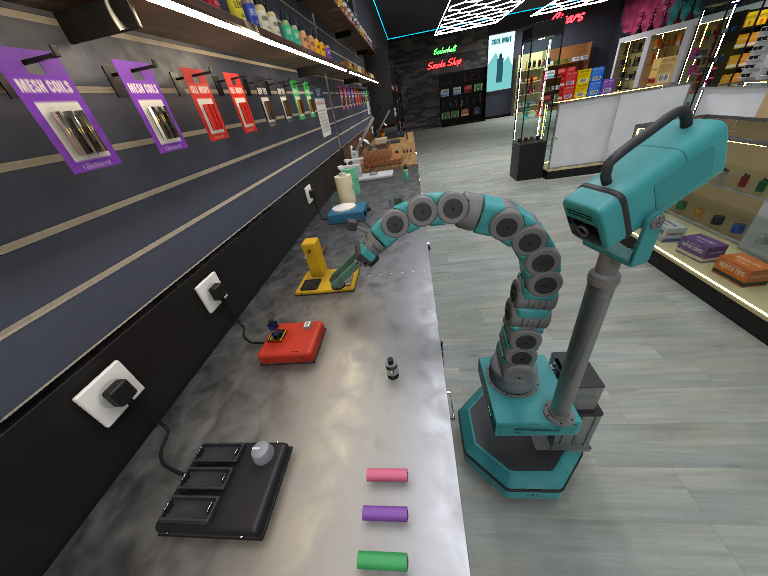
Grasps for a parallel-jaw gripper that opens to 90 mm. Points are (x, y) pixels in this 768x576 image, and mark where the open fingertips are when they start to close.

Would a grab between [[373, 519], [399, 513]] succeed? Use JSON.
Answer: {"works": false, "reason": "too_narrow"}

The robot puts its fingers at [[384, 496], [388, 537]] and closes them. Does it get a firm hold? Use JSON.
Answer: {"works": true}

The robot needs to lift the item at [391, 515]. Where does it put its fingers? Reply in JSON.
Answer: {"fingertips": [[386, 500], [386, 532]]}

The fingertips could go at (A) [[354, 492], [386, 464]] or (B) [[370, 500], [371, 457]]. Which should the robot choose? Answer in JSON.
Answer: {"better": "B", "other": "slips"}

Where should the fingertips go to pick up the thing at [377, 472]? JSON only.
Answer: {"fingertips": [[387, 491], [388, 464]]}

